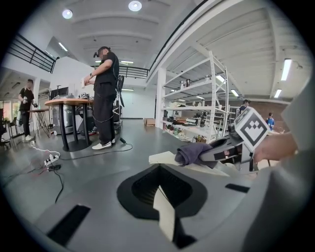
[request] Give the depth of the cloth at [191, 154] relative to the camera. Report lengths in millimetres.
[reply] 183 millimetres.
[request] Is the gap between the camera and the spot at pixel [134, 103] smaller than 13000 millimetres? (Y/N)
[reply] Y.
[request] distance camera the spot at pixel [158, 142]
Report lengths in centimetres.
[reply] 146.2 centimetres.
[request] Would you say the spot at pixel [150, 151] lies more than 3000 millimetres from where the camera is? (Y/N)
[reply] N.
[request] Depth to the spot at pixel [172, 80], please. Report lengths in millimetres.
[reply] 1884 millimetres.
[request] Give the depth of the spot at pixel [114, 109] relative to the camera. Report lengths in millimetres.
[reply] 2246 millimetres.
